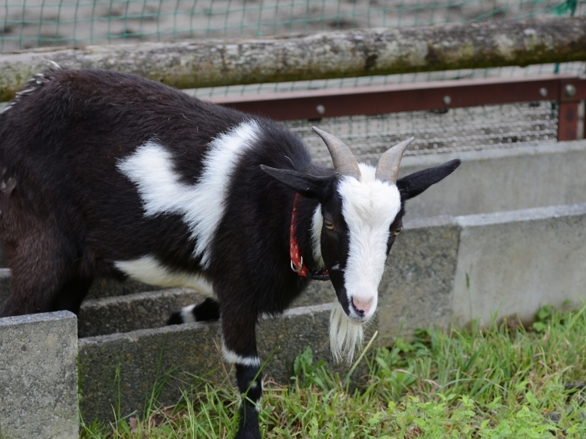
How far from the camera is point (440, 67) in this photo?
9.57 m

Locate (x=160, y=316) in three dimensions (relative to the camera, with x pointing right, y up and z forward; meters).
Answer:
(-0.61, -0.45, 7.56)

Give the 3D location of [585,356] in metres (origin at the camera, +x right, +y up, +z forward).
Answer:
(1.38, -0.65, 7.69)

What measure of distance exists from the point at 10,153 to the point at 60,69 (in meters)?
0.56

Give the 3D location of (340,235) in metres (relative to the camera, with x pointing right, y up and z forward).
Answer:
(0.16, -0.06, 5.59)

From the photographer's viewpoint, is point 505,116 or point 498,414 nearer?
point 498,414

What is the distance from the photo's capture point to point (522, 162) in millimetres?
9661

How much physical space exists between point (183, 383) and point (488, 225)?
6.95ft

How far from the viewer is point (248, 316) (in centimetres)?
628

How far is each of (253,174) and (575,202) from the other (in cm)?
425

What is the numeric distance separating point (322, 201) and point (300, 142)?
904mm

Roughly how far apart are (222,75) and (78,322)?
1917mm

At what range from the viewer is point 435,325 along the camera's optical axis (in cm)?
824

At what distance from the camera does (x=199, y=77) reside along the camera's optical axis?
8538 millimetres

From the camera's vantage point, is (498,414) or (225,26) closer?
(498,414)

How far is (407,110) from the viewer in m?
10.4

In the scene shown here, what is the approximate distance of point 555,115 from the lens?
11155mm

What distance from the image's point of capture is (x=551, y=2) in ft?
46.6

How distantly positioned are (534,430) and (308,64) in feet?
12.1

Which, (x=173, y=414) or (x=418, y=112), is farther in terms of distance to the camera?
(x=418, y=112)

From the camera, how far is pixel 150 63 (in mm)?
8318
